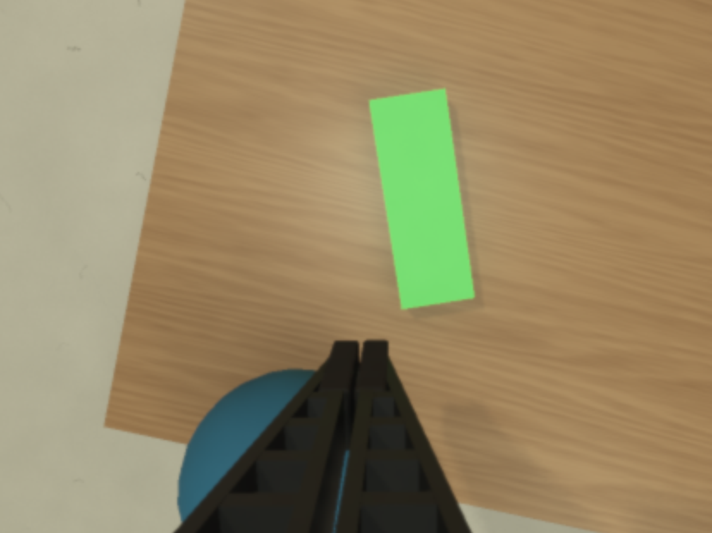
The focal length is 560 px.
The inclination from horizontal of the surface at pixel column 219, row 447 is 51 deg.
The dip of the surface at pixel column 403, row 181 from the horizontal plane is 0 deg.
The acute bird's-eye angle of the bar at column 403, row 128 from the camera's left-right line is 81 deg.
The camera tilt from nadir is 9 deg.
